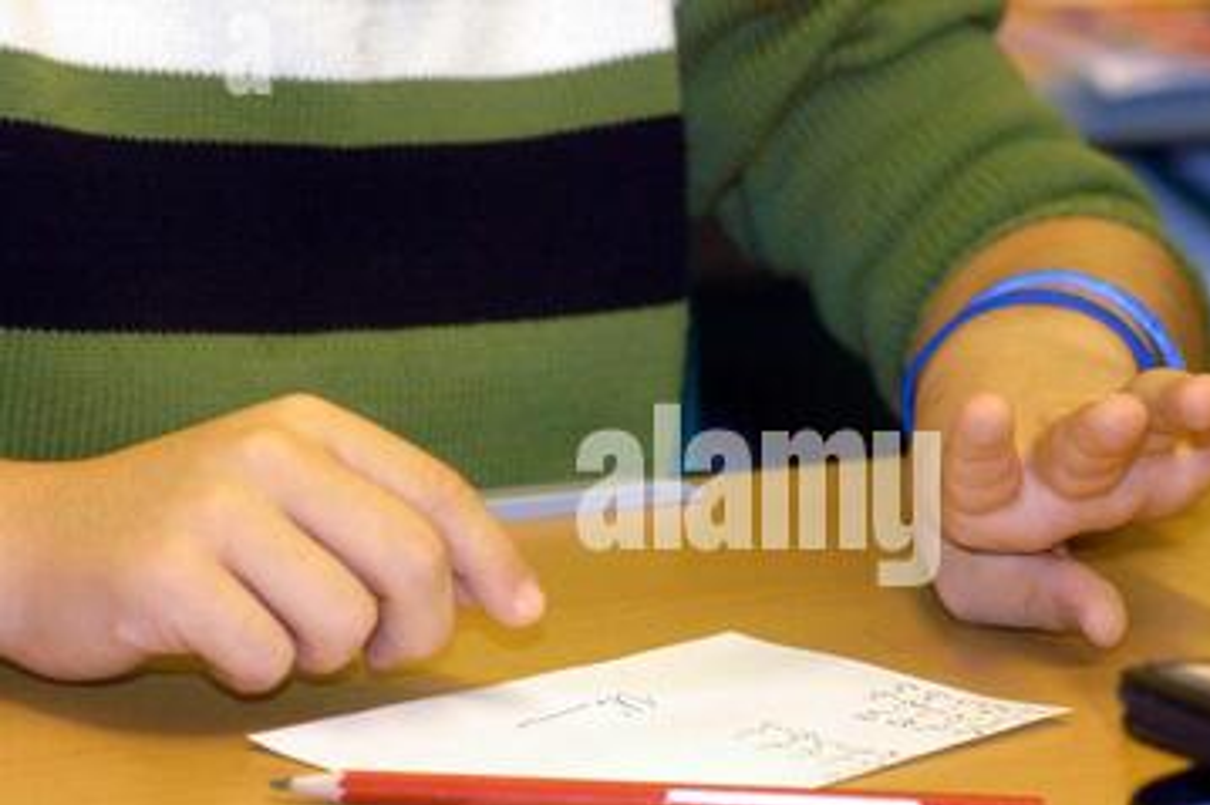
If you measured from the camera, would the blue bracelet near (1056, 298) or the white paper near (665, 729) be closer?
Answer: That's the white paper.
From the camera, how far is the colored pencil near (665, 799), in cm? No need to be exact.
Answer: 82 cm, roughly.
